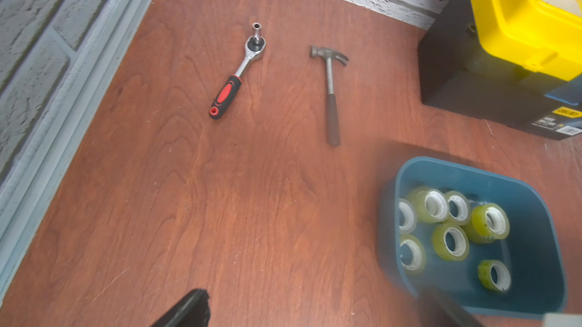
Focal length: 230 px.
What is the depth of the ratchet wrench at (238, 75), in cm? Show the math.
True span ~ 14.7 cm
Opposite edges: (216, 119), (260, 34)
Span in pixels = sqrt((260 - 216)**2 + (119 - 34)**2) = 96 px
Depth = focal length * true span / span in pixels = 230 * 14.7 / 96 = 35.2 cm
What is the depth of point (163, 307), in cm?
23.9
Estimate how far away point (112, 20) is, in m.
0.355
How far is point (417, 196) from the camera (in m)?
0.329
